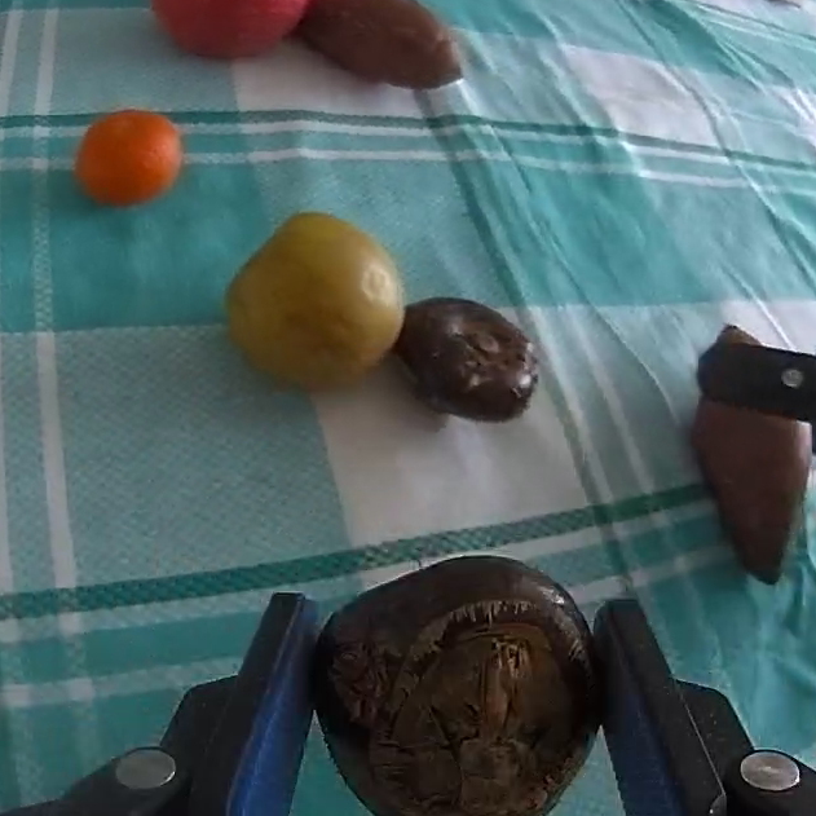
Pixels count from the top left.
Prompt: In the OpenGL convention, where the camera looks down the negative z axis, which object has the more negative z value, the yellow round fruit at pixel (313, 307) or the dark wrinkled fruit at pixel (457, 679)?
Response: The yellow round fruit.

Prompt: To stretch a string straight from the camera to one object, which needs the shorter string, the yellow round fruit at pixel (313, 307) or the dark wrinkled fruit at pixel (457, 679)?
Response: The dark wrinkled fruit.

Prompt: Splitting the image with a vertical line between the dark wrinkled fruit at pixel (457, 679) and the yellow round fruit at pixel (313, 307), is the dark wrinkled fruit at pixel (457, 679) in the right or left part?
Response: Right.

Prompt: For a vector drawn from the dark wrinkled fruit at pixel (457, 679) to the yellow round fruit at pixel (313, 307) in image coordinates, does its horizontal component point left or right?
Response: Left.

